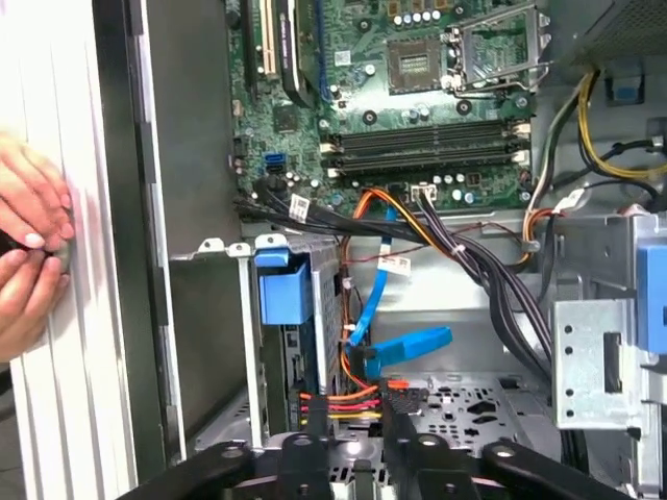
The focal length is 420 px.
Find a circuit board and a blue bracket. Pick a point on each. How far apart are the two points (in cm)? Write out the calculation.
Circuit board: pixel (383, 119), depth ≈ 34.1 cm
Blue bracket: pixel (415, 344), depth ≈ 24.2 cm
Offset across the image ≈ 16.4 cm
Depth offset = 34.1 − 24.2 = 9.9 cm
Total distance = √(offset across the image² + depth offset²) = √(16.4² + 9.9²) = 19.2 cm
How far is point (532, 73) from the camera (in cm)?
30.4
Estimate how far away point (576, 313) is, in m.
0.19
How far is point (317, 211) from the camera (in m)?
0.28
